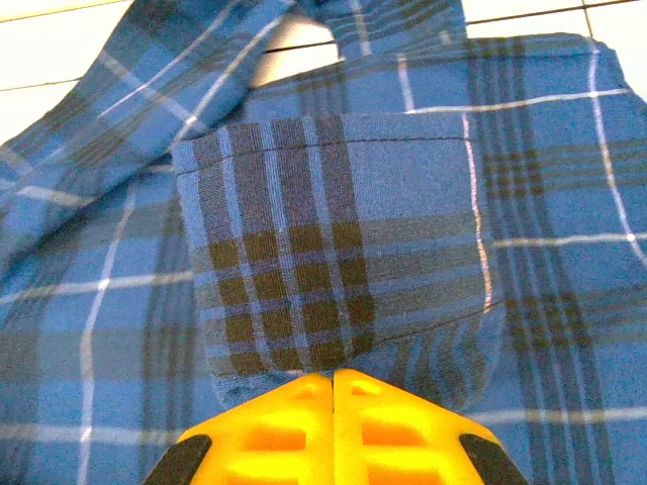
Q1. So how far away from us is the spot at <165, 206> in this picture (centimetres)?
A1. 32.4 centimetres

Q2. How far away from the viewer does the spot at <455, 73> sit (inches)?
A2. 12.2 inches

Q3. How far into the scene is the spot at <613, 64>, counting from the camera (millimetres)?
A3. 287 millimetres

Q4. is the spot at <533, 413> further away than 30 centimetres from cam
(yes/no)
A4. No

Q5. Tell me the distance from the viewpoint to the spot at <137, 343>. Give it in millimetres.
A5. 285 millimetres

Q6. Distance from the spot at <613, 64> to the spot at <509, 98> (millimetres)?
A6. 75 millimetres

